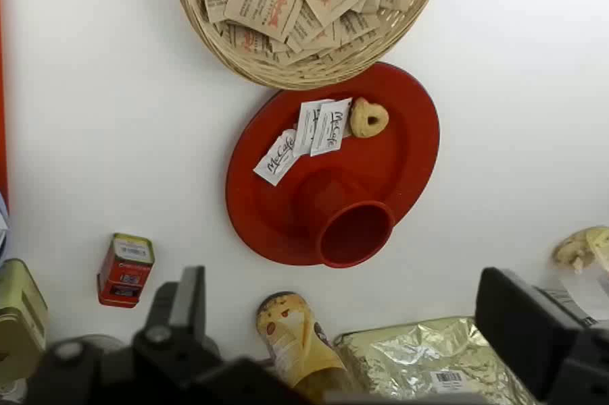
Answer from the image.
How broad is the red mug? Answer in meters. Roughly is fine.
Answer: Best guess: 0.08 m.
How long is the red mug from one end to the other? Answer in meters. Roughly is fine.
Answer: 0.12 m or so.
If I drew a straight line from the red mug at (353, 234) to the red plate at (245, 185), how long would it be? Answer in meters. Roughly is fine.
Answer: About 0.14 m apart.
